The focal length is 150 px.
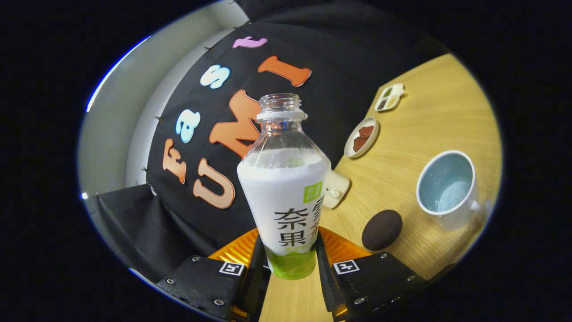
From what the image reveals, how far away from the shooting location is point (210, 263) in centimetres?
6.3

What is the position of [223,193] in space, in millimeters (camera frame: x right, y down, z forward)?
(-371, 169, 740)

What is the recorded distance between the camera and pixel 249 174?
7.6 cm

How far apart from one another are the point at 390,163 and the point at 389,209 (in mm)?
135

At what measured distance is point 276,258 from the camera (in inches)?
4.17

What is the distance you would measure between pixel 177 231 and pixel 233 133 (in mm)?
854

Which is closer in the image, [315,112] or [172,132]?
[315,112]

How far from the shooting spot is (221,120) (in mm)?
666

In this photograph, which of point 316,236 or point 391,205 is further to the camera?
point 391,205

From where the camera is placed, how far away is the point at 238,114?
0.639m

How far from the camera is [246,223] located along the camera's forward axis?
75.5 centimetres

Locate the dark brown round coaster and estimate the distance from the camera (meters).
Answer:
[381,229], 0.203 meters

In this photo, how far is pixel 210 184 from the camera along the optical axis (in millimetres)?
739

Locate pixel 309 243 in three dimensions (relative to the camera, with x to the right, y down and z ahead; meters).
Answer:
(0.016, 0.072, 0.103)

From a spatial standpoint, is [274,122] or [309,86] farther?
[309,86]

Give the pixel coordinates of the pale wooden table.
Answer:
(429, 116)

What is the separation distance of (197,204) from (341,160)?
878 millimetres

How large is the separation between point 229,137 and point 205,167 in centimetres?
24.4

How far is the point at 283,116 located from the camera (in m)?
0.080

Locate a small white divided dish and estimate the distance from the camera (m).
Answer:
[389, 96], 0.418 m
